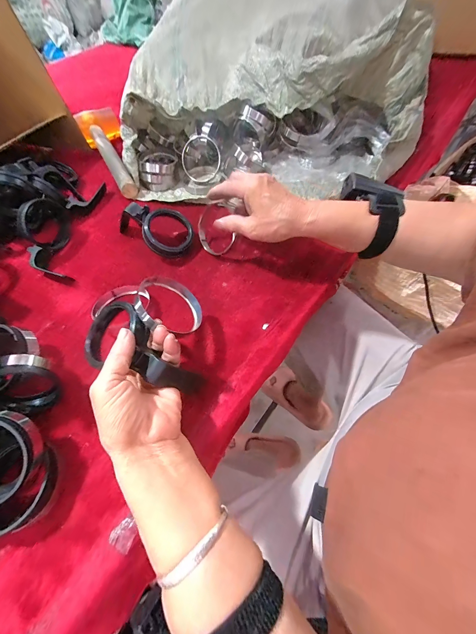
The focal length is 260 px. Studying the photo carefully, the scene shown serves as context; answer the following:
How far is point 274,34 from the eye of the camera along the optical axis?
50.5 cm

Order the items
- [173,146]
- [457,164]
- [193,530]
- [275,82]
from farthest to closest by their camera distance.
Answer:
[457,164], [173,146], [275,82], [193,530]

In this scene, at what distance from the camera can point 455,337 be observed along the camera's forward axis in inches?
10.38

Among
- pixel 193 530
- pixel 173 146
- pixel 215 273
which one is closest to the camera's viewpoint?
pixel 193 530

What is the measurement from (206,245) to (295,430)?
76.2cm

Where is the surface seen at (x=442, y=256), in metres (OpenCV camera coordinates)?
(0.220, -0.065, 0.275)

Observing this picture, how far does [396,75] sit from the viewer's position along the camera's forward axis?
0.380 metres

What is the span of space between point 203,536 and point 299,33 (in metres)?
0.800

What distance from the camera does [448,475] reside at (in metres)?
0.169

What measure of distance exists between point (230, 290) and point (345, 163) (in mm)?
351

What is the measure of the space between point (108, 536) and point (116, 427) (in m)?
0.115

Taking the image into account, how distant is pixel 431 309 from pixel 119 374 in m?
0.540

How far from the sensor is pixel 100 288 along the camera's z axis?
0.366 meters

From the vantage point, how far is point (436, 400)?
0.204 m

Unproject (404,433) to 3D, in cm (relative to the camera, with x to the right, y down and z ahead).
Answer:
(13.7, 9.5, 20.9)

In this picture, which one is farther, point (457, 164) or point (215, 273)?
point (457, 164)

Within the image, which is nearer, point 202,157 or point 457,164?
point 202,157

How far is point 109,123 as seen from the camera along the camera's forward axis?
1.888 ft

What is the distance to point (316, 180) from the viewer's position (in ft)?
1.483

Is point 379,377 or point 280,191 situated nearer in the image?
point 280,191

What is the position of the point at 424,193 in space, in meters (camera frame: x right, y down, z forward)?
(0.442, -0.294, 0.605)

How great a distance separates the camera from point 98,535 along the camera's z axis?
0.714 ft

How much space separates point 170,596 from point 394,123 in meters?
0.611
